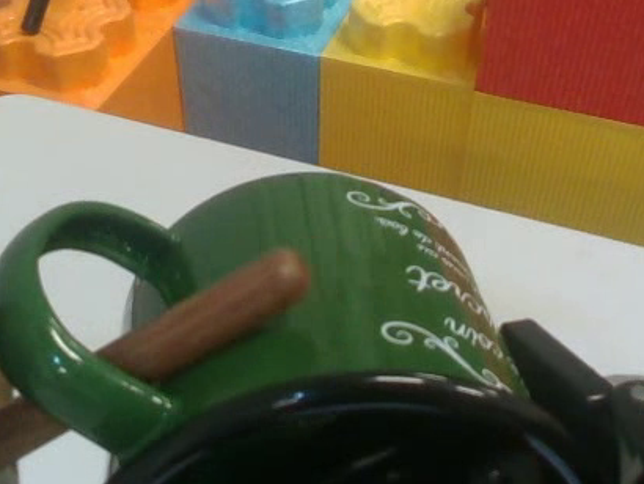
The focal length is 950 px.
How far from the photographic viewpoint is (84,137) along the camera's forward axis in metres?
0.641

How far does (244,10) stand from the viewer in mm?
899

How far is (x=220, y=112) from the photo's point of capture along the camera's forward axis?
3.151 feet

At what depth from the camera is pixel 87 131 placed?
2.115 feet

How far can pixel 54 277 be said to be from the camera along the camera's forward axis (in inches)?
21.89

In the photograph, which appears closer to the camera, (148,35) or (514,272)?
(514,272)

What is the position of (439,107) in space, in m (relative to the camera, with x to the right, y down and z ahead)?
(0.109, -0.125, 0.879)

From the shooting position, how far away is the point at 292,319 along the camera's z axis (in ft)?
0.492

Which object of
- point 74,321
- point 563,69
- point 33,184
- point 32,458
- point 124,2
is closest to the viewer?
point 32,458

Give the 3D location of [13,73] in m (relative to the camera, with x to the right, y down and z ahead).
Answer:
(-0.271, -0.149, 0.840)

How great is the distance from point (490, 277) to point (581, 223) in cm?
37.9

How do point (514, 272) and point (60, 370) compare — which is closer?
point (60, 370)

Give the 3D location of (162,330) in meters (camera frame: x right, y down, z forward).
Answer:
(-0.025, 0.014, 0.149)

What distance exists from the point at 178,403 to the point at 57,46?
2.413ft

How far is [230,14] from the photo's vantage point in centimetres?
90.3

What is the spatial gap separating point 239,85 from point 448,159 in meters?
0.217

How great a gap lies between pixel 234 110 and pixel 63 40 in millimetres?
190

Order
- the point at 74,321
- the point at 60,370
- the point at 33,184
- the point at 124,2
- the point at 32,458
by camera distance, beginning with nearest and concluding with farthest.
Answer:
the point at 60,370
the point at 32,458
the point at 74,321
the point at 33,184
the point at 124,2

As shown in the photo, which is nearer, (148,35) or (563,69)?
(563,69)

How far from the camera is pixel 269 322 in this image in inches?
5.93

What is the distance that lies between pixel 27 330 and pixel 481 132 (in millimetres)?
771

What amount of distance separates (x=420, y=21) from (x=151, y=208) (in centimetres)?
38.3

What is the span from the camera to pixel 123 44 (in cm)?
86.8
